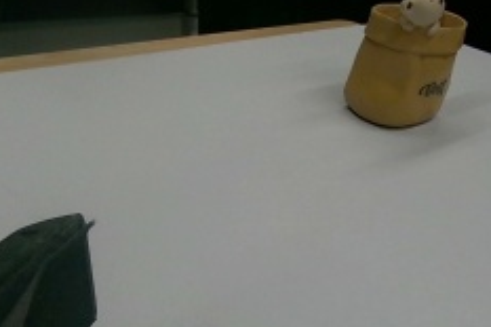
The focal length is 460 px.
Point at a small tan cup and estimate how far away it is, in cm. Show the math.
Pixel: (401, 74)
Edges: (383, 126), (416, 28)
Apparent size = √((416 - 383)² + (126 - 28)²) = 103 px
True size ≈ 7.4 cm
Distance = focal length · true size / apparent size = 460 · 7.4 / 103 = 33.0 cm
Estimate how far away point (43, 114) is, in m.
0.327
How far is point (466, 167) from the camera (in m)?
0.326
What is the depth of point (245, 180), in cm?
28.3
